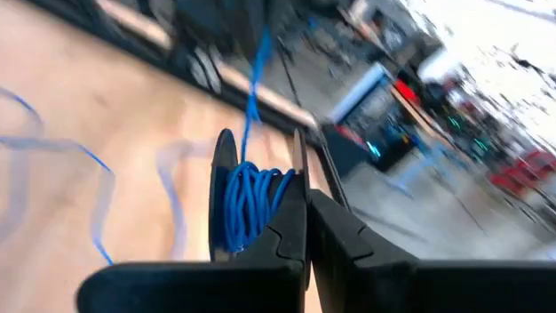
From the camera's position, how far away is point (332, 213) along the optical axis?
81 millimetres

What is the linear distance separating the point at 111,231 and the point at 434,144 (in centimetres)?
320.8

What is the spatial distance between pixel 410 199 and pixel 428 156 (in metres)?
0.55

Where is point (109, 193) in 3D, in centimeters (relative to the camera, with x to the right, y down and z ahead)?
(-17.8, 3.9, 29.9)

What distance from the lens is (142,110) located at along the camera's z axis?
418 millimetres

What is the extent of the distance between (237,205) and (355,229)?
0.06m

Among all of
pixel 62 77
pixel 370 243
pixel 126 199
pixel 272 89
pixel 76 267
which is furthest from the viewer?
pixel 272 89

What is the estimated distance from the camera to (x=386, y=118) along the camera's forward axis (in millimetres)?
3375

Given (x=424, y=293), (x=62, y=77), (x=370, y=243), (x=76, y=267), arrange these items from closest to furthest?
(x=424, y=293)
(x=370, y=243)
(x=76, y=267)
(x=62, y=77)

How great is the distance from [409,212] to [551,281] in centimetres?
328.8

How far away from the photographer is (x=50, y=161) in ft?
0.93

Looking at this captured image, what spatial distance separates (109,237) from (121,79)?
27.1 centimetres

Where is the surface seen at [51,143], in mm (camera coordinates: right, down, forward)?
(-239, -13, 296)

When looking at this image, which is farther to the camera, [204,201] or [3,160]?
[204,201]

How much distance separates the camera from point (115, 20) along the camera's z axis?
51.1 centimetres

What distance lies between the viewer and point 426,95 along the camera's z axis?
11.164ft

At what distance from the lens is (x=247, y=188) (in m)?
0.12

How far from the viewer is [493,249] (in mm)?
3712

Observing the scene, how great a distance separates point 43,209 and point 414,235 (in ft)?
9.54

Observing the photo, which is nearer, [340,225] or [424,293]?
[424,293]

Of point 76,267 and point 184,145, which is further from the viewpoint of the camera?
point 184,145

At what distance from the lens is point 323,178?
620mm

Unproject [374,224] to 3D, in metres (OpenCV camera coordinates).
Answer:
(0.784, 0.553, 2.337)
